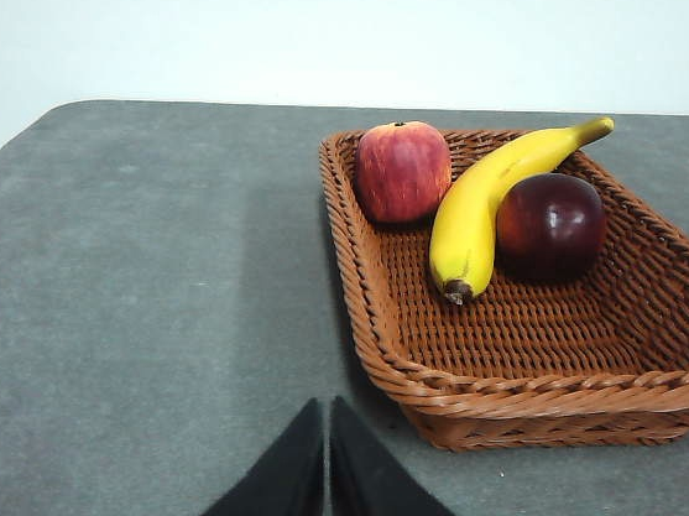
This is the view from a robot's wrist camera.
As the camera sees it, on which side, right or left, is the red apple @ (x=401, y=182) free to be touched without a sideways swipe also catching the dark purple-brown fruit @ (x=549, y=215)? left
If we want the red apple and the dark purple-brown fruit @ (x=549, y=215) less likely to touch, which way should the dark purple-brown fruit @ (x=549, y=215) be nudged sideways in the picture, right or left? right
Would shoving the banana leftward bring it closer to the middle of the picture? yes
